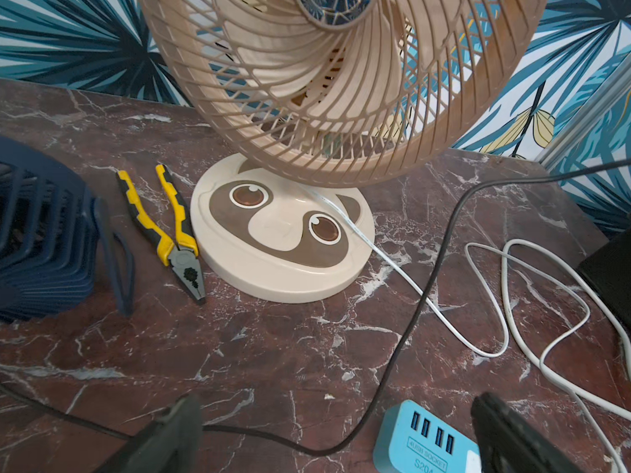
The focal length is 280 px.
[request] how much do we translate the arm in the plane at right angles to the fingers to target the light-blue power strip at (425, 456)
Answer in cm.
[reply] Right: 6.8 centimeters and down: 14.6 centimeters
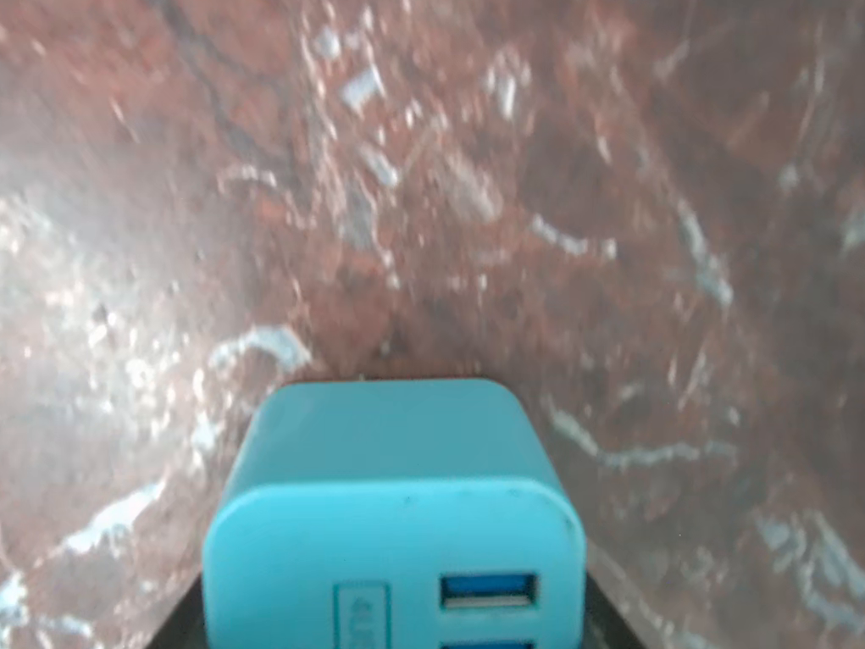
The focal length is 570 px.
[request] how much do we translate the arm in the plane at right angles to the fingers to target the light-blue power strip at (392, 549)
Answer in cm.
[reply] Left: 0.1 centimeters and up: 2.7 centimeters
